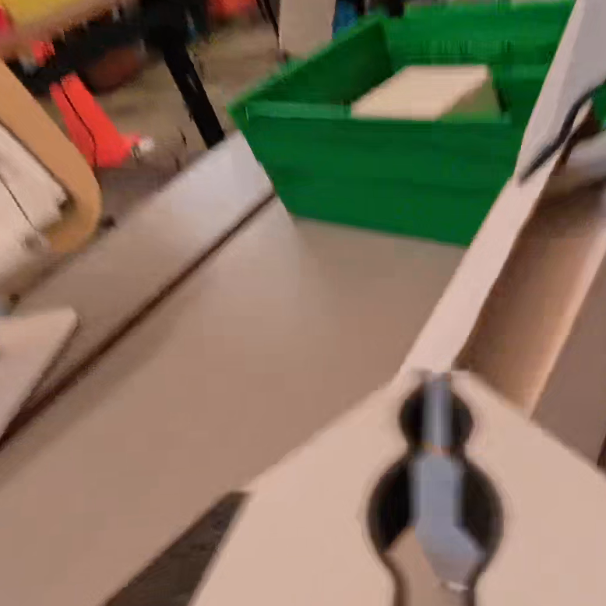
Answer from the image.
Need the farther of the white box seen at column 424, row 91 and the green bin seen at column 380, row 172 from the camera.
white box
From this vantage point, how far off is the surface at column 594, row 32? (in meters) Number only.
0.218
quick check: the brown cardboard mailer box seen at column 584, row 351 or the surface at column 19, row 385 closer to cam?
brown cardboard mailer box seen at column 584, row 351
